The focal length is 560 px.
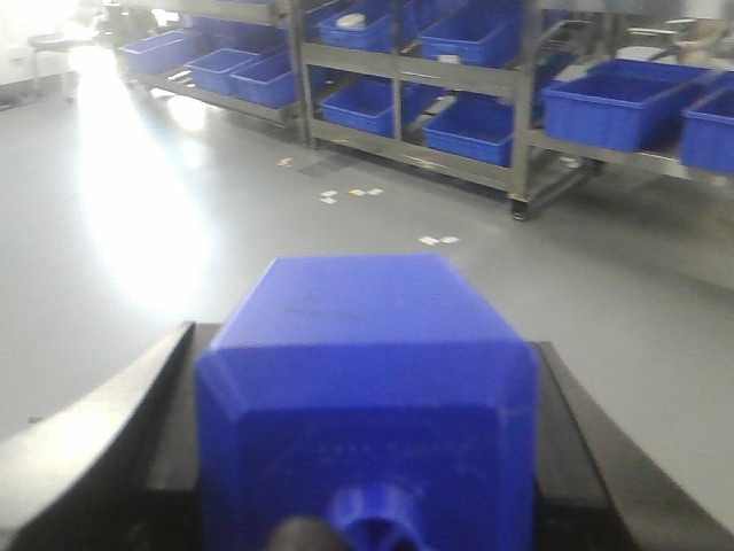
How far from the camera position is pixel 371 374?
0.075 meters

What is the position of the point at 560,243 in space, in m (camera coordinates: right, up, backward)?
(0.775, 0.018, -2.148)

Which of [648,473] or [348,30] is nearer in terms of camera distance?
[648,473]

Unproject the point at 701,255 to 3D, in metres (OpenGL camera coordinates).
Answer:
(1.226, -0.024, -2.025)

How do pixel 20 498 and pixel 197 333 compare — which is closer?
pixel 20 498

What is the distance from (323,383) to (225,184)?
110.60 inches

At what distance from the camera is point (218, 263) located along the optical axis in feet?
7.062

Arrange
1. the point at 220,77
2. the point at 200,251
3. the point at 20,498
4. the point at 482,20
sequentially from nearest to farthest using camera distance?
the point at 20,498, the point at 200,251, the point at 482,20, the point at 220,77

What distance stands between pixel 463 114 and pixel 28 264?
6.522 ft

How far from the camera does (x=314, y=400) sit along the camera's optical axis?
2.83 inches

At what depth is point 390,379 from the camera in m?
0.074

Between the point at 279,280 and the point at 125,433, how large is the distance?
0.037 meters

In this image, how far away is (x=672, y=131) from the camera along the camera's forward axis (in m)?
1.998

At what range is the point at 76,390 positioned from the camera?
5.224ft

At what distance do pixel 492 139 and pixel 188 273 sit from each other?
148.7cm

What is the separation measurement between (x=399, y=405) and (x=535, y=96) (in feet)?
7.354

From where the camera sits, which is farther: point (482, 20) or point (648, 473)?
point (482, 20)

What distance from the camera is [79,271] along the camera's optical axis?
2.150m

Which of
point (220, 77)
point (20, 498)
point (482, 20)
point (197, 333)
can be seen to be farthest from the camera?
point (220, 77)

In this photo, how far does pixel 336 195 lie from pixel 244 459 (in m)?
2.560

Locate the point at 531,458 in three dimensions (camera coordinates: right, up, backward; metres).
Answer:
(0.023, -0.028, -0.075)

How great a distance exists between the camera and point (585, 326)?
1728mm

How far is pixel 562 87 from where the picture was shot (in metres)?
2.111
